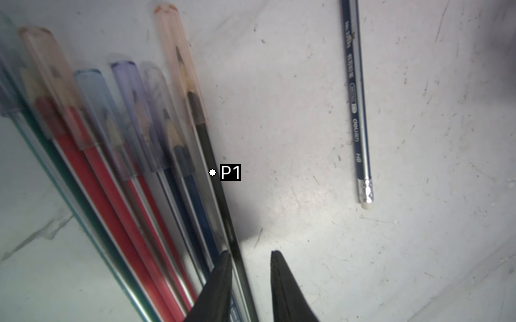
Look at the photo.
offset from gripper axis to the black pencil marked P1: left by 23 mm, then up by 37 mm
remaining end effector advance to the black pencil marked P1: 23 mm
